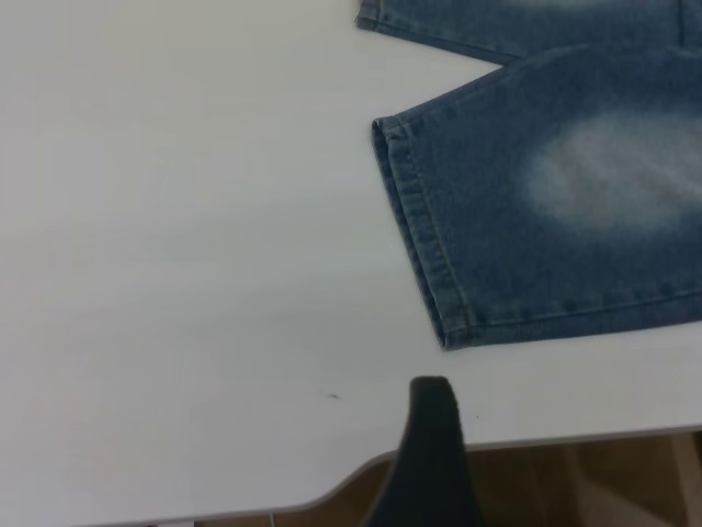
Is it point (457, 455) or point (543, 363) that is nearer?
point (457, 455)

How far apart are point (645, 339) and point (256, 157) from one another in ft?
0.846

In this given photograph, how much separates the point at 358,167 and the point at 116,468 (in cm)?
22.4

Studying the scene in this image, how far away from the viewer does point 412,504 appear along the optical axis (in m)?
0.085

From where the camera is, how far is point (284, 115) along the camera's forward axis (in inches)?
17.31

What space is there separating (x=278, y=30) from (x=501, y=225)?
202 millimetres

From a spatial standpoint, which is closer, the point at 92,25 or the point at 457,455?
the point at 457,455

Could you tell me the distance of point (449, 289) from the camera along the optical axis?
39.3 centimetres

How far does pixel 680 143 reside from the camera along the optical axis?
0.430 meters

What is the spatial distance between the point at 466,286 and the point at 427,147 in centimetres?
9.7

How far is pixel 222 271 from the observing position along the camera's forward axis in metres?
0.405

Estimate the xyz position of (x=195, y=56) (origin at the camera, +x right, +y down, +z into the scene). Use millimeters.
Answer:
(-109, -144, 453)

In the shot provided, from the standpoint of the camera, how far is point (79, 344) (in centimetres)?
38.7

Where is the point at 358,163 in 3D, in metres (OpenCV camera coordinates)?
(-0.001, -0.070, 0.429)

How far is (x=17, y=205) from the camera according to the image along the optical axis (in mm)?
419

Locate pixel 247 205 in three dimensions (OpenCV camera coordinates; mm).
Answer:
(-70, -41, 420)

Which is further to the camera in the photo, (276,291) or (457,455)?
(276,291)

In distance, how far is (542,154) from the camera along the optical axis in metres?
0.429

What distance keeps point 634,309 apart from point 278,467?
8.63 inches

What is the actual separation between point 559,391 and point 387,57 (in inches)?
9.56

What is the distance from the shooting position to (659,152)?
429 millimetres
